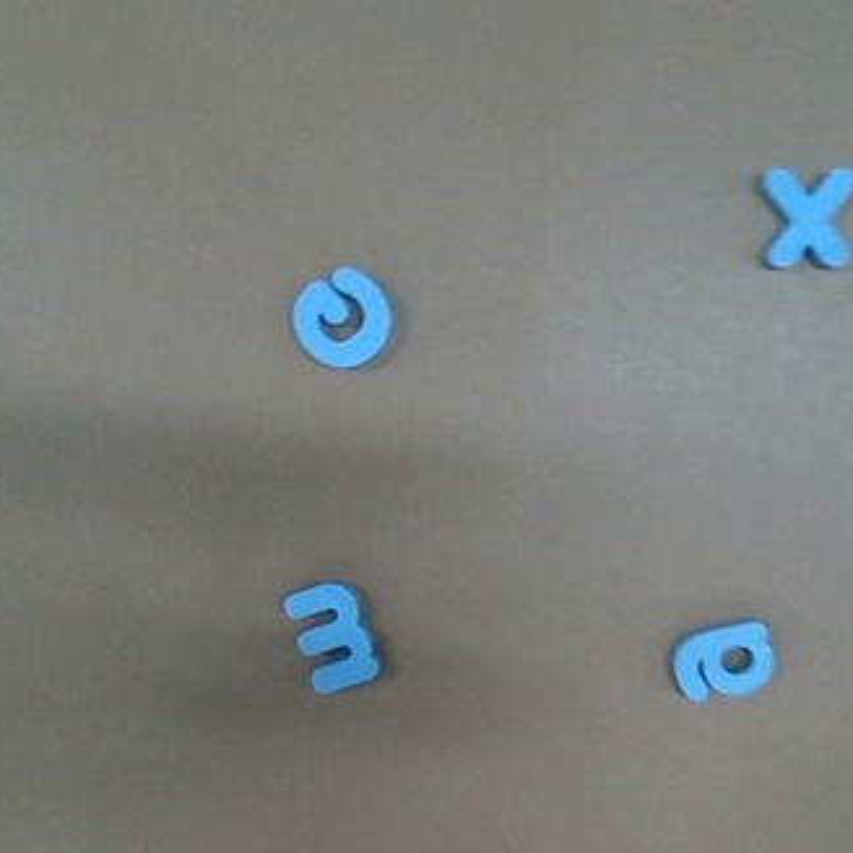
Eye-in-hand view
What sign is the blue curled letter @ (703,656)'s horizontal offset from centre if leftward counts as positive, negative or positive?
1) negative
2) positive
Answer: 1
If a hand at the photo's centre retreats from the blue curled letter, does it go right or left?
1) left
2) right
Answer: 1
